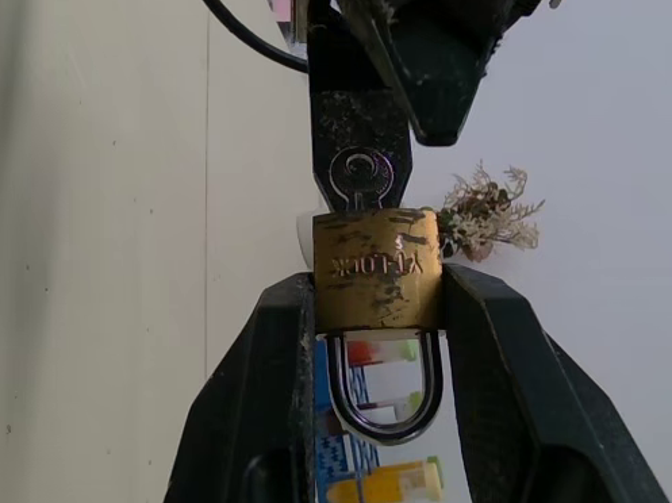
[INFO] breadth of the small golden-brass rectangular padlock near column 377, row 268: 24 millimeters
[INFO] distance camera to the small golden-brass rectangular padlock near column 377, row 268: 98 millimeters
